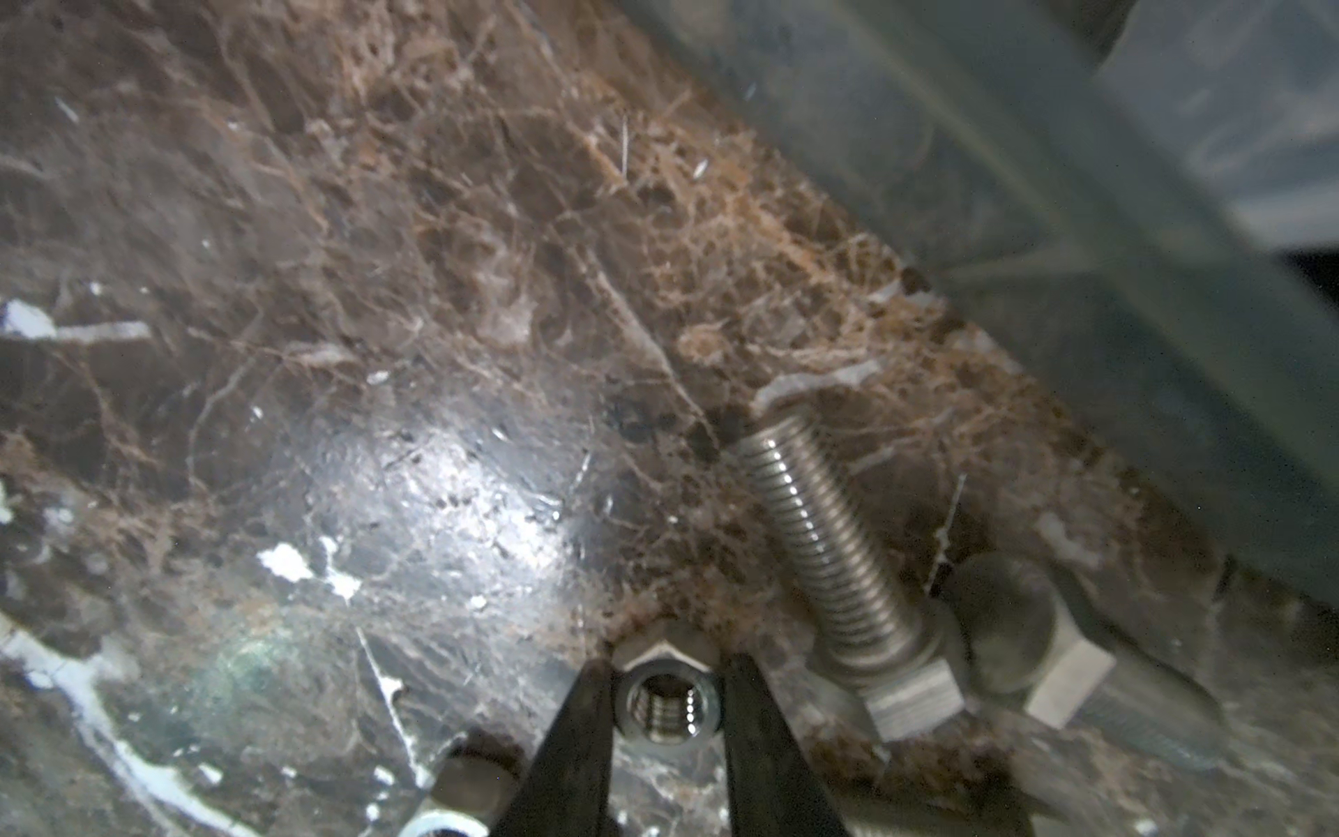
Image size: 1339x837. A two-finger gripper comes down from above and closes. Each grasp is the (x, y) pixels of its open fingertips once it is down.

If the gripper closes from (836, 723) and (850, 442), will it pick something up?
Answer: No

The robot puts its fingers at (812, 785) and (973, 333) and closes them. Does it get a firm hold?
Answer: No

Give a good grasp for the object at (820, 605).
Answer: [[765, 705], [930, 463]]

